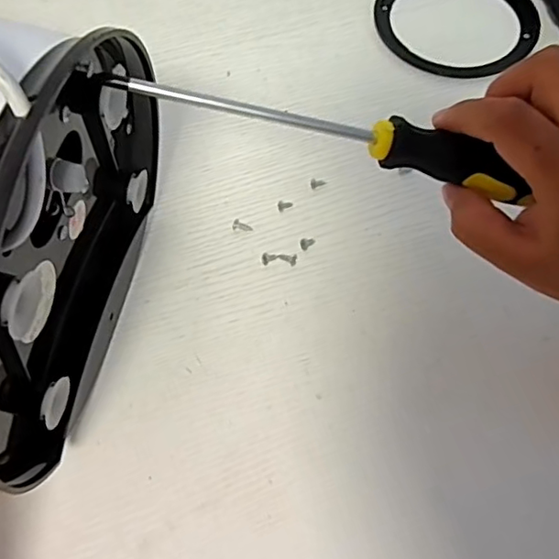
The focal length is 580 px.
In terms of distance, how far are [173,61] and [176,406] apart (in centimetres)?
28.5

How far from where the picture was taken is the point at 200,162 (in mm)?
419

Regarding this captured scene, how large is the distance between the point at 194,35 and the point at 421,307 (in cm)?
29.8

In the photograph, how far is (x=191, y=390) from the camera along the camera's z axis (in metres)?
0.341

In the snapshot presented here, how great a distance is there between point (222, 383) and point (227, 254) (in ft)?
0.288

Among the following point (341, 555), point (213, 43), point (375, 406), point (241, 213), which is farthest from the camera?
point (213, 43)

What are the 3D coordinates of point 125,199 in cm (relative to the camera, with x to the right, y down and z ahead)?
(-8.9, -4.6, 33.4)

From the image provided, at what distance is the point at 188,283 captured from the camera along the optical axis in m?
0.374

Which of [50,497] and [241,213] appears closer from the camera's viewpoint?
[50,497]

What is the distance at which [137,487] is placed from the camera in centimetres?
31.6

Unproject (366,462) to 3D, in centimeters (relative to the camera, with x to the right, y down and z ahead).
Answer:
(4.8, 10.2, 32.4)

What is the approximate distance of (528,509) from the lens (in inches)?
12.38

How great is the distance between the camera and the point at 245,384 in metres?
0.343

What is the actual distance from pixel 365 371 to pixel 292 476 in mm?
75

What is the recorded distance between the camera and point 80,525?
306mm

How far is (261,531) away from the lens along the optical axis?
30.7 cm

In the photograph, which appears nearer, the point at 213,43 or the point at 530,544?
the point at 530,544

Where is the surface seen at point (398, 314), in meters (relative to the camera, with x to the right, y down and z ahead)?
(0.074, 0.022, 0.363)

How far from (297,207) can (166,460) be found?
0.185 m

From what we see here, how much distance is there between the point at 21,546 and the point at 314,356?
18.6 cm

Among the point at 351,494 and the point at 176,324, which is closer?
the point at 351,494

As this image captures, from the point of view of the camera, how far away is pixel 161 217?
1.299 feet

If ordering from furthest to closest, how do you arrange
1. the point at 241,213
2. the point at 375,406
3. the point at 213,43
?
the point at 213,43
the point at 241,213
the point at 375,406
